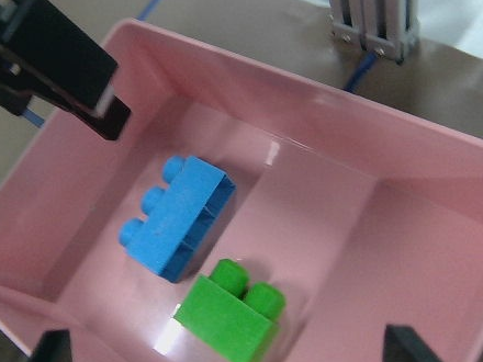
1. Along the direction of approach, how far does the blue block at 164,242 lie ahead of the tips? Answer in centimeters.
about 23.5 cm
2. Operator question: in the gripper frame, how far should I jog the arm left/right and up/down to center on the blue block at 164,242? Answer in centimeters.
left: 3.1 cm, down: 3.2 cm
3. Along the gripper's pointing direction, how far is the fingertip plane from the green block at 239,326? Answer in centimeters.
about 18.8 cm
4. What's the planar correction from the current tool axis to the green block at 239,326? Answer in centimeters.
right: 2.4 cm, down: 7.8 cm
